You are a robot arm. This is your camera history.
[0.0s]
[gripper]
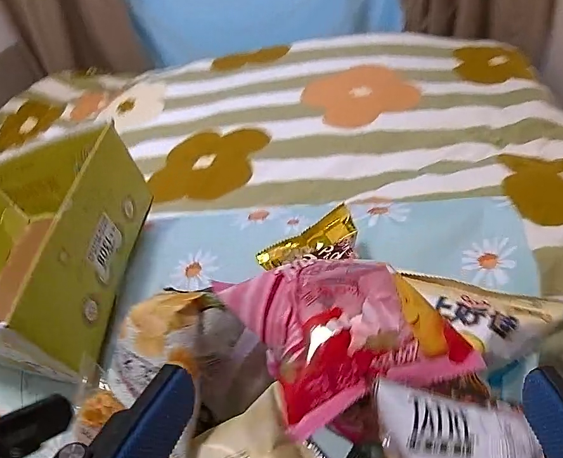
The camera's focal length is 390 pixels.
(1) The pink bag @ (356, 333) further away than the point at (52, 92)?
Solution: No
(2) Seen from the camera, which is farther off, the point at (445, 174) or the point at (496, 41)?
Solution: The point at (496, 41)
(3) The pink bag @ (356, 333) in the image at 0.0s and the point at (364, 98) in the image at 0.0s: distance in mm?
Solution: 825 mm
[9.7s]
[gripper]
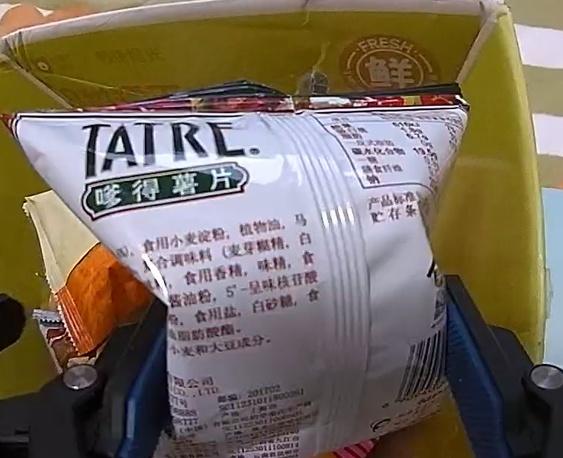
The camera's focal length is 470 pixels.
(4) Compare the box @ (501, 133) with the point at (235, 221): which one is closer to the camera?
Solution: The point at (235, 221)
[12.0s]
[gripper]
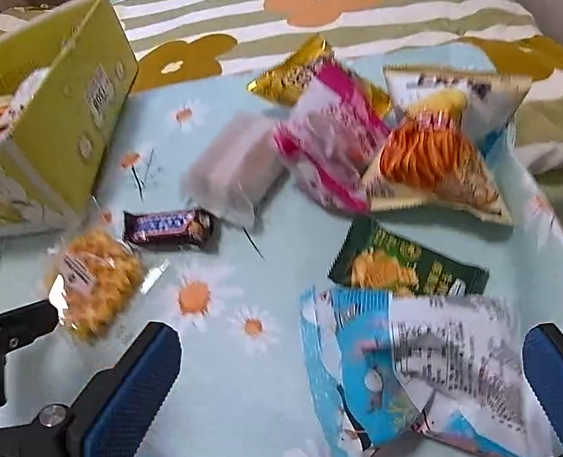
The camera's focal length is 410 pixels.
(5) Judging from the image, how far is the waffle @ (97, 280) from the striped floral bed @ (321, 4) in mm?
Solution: 868 mm
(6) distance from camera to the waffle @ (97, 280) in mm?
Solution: 282 mm
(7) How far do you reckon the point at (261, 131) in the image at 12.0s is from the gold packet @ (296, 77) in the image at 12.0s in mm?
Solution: 56 mm
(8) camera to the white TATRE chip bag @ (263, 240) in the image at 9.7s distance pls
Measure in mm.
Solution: 83 mm
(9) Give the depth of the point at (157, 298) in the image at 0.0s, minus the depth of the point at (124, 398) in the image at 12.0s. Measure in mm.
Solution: 156 mm
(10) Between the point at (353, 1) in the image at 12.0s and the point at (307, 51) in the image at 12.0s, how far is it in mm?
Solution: 660 mm
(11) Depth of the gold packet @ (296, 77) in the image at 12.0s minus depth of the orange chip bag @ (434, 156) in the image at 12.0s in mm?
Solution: 81 mm
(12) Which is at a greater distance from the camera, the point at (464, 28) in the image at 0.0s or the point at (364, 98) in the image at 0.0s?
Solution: The point at (464, 28) in the image at 0.0s
